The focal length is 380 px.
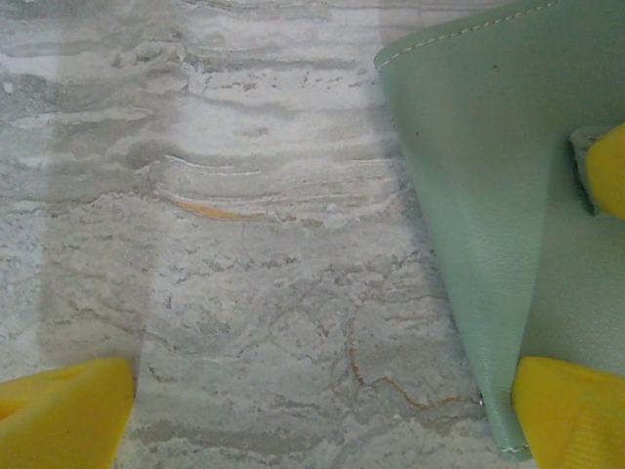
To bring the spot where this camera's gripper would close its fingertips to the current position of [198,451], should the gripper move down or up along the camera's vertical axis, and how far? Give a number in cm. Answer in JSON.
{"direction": "down", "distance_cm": 1.9}

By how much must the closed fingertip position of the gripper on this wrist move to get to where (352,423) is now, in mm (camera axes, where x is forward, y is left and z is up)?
(5, -8, -13)

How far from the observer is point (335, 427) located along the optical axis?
9.8cm

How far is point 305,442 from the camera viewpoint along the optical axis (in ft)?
0.32

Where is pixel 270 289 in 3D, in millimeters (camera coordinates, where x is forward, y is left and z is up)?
(98, 12, -14)

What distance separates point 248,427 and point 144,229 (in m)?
0.06

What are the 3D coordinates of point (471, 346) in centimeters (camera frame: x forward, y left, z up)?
(9.2, -3.7, -2.7)

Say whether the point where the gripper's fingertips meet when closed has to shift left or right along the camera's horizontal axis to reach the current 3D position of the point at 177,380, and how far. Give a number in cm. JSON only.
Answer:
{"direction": "left", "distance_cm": 3.6}

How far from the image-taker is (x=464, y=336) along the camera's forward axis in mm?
94

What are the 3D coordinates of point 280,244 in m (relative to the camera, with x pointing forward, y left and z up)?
(0.099, 0.009, -0.002)

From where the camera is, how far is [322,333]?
99mm

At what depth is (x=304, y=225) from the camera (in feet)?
0.33

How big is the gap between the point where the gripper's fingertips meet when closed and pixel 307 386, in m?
0.007

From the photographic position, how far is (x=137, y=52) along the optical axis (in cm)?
9.9

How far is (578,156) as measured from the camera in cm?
8.8

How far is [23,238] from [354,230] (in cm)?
8.3

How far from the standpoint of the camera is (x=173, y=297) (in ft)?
0.32

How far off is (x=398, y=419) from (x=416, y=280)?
36mm

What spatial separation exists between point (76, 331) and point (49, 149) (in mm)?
47

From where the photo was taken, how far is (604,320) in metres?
0.09

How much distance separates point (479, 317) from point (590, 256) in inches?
1.17

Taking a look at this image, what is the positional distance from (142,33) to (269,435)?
10.9 centimetres
